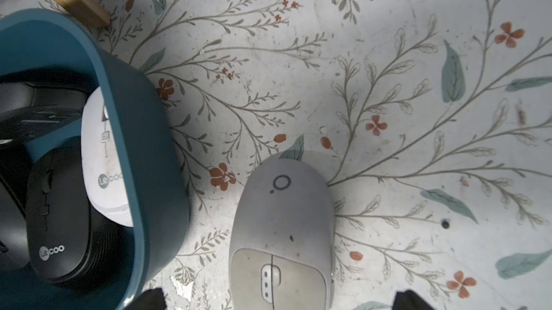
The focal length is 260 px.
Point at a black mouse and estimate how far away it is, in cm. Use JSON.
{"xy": [72, 236], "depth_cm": 17.4}
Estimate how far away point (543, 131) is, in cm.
15.0
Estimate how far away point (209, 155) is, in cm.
18.9
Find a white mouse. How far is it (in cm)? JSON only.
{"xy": [100, 162], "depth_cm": 16.7}
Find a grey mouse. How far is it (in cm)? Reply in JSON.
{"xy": [281, 260], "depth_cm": 13.9}
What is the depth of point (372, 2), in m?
0.167
